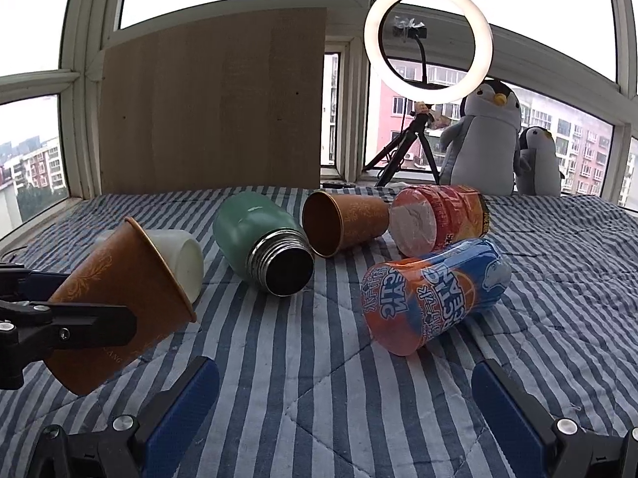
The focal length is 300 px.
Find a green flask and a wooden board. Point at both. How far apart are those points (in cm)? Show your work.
Green flask: at (264, 244), depth ≈ 23.8 cm
Wooden board: at (215, 102), depth ≈ 51.1 cm
Offset across the image ≈ 38.1 cm
Depth offset = 51.1 − 23.8 = 27.3 cm
Total distance = √(offset across the image² + depth offset²) = √(38.1² + 27.3²) = 46.9 cm
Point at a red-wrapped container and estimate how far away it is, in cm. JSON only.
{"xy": [428, 218], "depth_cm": 30.3}
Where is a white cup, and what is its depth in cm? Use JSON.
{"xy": [179, 249], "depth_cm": 21.8}
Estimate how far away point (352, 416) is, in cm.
16.5
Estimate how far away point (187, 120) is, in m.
0.520
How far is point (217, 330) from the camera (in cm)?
22.2
